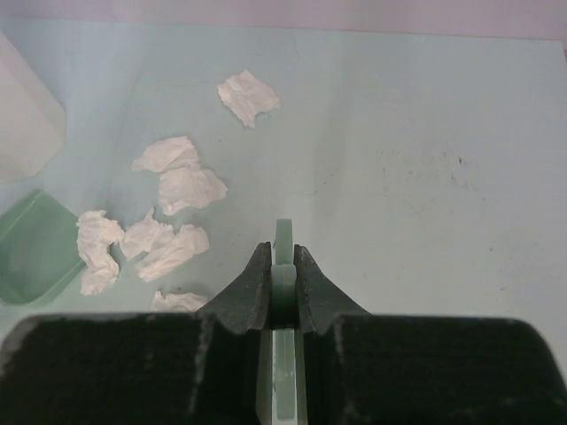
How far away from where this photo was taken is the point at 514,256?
16.49 inches

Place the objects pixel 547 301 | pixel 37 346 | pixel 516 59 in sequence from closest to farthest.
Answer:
pixel 37 346, pixel 547 301, pixel 516 59

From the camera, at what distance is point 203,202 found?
458mm

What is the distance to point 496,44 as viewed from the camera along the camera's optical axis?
54.8 cm

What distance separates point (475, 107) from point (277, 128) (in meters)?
0.292

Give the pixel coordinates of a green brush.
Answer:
[283,235]

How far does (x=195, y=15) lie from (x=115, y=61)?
0.155 metres

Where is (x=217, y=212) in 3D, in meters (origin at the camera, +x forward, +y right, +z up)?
(0.461, -0.093, 0.003)

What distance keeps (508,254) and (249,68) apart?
0.456 metres

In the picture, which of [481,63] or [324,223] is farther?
[481,63]

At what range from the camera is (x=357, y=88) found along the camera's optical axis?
0.527m

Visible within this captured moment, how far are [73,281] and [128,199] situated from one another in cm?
12.4

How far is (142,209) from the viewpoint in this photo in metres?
0.469

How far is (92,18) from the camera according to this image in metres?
0.609

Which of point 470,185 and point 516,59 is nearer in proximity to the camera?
point 470,185

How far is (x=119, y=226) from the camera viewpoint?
17.64 inches

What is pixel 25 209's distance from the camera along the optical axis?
18.85 inches

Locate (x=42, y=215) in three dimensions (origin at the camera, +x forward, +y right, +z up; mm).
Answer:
(474, -339, -1)
